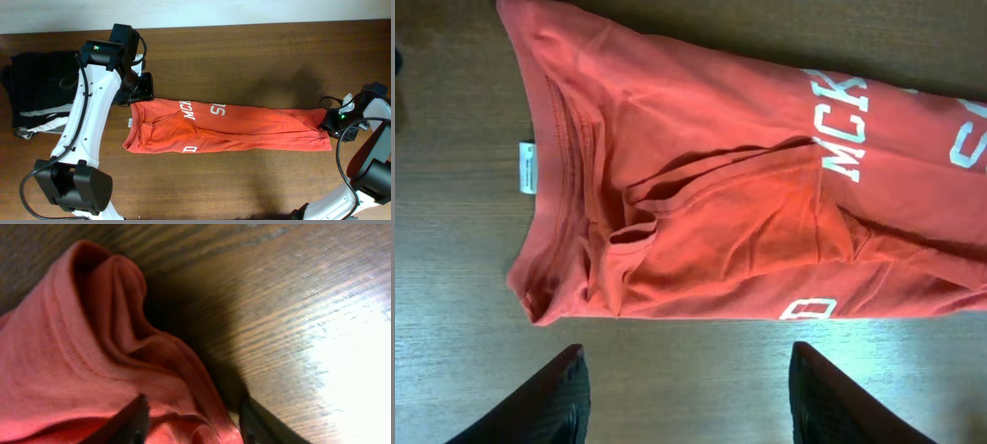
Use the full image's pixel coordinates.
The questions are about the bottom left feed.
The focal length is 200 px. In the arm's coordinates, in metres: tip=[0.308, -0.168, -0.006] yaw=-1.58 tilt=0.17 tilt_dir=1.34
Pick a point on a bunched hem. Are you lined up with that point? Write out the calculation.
Bunched hem: at (91, 346)
Where the gripper would land: (193, 406)
Error right in the picture ~ -0.029 m
Error up in the picture ~ 0.041 m
Picture right, in the arm's axes = (cos(yaw), sin(yaw)) = (cos(-1.58), sin(-1.58)) = (-0.009, -1.000)
Picture up, in the arm's axes = (-sin(yaw), cos(yaw)) = (1.000, -0.009)
Move = error right * picture right + error up * picture up = -0.029 * (-0.009, -1.000) + 0.041 * (1.000, -0.009) = (0.041, 0.029) m
Goal = tip + move = (0.308, -0.168) + (0.041, 0.029) = (0.349, -0.139) m
Length of the move = sqrt(0.041**2 + 0.029**2) = 0.050 m
Lined up (within 0.02 m)? 0.050 >= 0.02, so no
